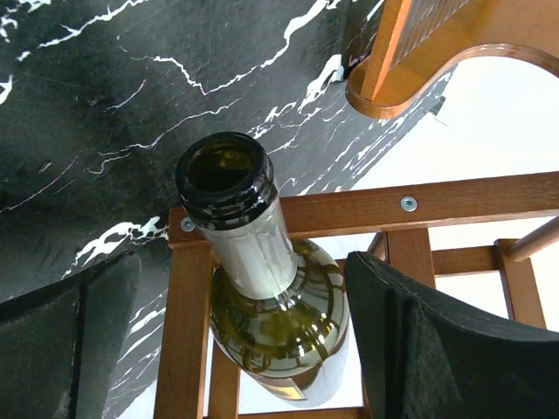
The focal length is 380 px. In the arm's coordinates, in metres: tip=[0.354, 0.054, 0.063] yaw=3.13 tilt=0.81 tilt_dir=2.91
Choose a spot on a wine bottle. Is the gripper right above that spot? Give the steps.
Wine bottle: at (279, 297)
Where the gripper would land: (242, 258)
Offset right in the picture ~ 0.003 m
Offset up in the picture ~ -0.017 m
Picture right, in the arm's axes = (cos(yaw), sin(yaw)) = (cos(3.13), sin(3.13)) = (-1.000, 0.012)
Picture up, in the arm's axes = (-sin(yaw), cos(yaw)) = (-0.012, -1.000)
Move = offset right * picture right + offset up * picture up = 0.003 * (-1.000, 0.012) + (-0.017) * (-0.012, -1.000) = (-0.003, 0.017) m
Goal = tip + move = (0.354, 0.054) + (-0.003, 0.017) = (0.351, 0.071) m
Length of the move = sqrt((-0.003)**2 + 0.017**2) = 0.017 m
Lined up (within 0.02 m)? 0.017 < 0.02, so yes
